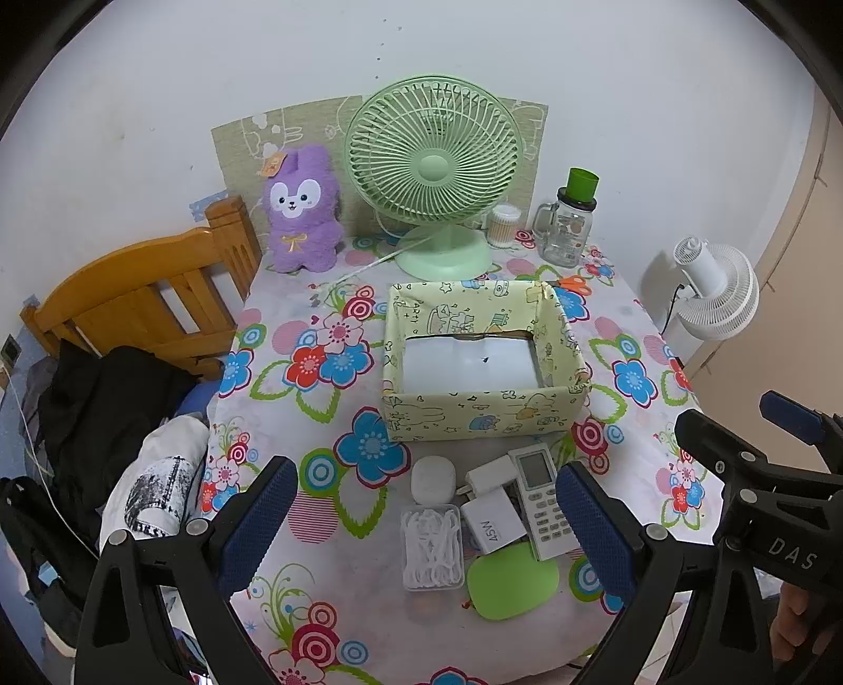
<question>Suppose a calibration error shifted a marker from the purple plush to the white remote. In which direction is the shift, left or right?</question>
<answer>right</answer>
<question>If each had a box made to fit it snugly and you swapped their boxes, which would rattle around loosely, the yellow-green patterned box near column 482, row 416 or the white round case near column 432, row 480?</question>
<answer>the white round case</answer>
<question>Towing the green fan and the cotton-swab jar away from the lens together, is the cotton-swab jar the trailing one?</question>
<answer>no</answer>
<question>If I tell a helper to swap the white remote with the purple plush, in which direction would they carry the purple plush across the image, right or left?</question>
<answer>right</answer>
